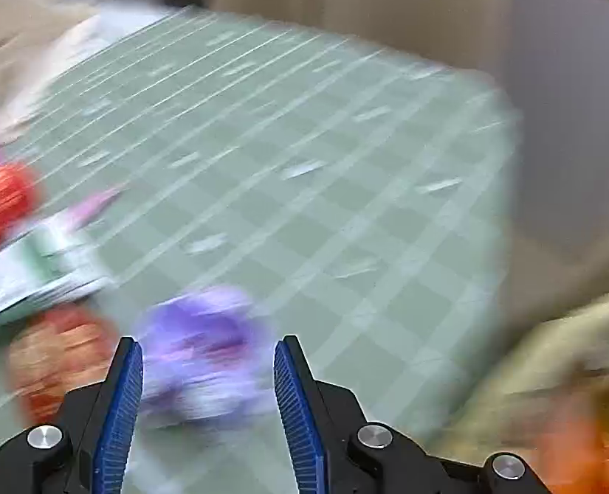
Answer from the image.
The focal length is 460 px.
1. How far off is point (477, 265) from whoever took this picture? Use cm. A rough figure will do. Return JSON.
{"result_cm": 28}
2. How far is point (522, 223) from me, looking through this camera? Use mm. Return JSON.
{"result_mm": 1257}
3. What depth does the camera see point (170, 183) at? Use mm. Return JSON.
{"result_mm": 367}
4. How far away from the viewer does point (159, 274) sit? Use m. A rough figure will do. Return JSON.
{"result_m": 0.30}
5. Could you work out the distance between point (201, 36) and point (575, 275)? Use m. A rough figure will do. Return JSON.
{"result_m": 1.18}
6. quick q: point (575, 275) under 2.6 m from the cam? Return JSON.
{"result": true}
